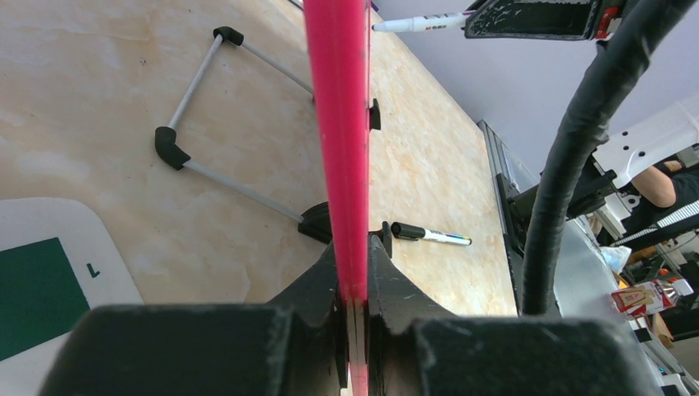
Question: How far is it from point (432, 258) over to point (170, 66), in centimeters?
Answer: About 27.2 cm.

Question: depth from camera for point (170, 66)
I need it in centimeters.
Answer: About 23.0 cm.

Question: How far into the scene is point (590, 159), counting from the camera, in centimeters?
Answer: About 52.2 cm.

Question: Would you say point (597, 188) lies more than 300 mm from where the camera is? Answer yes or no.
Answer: Yes.

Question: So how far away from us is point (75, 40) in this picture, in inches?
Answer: About 7.5 in.

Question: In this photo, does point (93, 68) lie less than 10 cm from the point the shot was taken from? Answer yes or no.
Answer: No.

